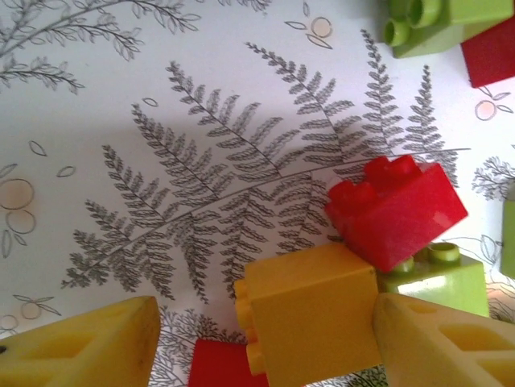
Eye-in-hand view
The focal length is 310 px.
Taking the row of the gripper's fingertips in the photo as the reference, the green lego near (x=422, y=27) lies above it.
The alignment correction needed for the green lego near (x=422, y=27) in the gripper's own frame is 5 cm right and 8 cm up.
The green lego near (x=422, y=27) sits 10 cm from the gripper's fingertips.
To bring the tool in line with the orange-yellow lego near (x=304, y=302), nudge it right.
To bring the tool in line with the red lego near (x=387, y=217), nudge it right.
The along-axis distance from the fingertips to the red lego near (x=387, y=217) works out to 1 cm.
